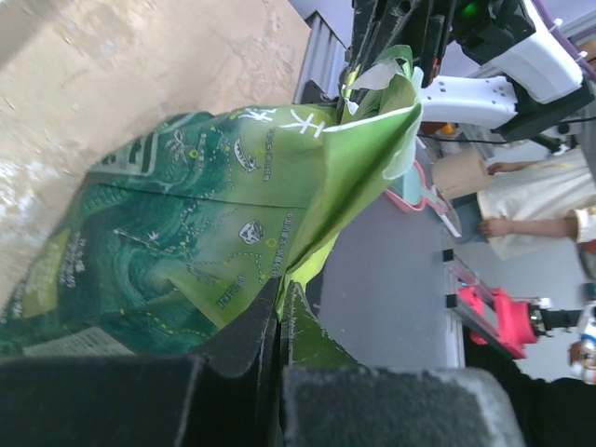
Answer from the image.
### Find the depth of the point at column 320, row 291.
Looks like 48 cm.

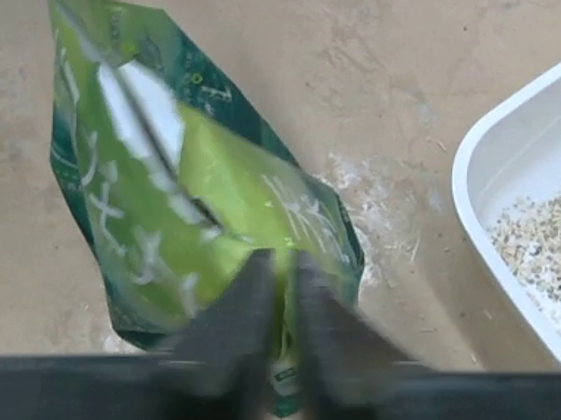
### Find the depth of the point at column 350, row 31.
Looks like 47 cm.

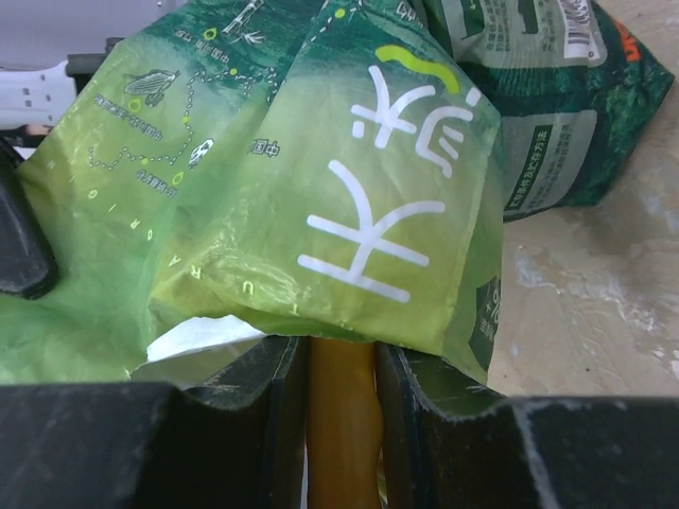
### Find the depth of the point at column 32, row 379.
Looks like 12 cm.

